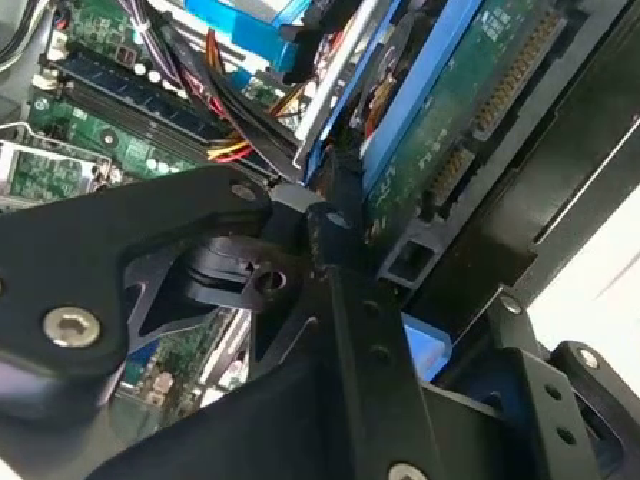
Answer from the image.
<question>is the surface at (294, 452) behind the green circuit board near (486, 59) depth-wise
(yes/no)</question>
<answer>no</answer>
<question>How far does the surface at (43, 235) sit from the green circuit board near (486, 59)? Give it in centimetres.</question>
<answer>7.8</answer>
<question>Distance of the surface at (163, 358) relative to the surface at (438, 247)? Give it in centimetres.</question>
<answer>38.3</answer>
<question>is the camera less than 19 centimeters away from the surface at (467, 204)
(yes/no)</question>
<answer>yes</answer>
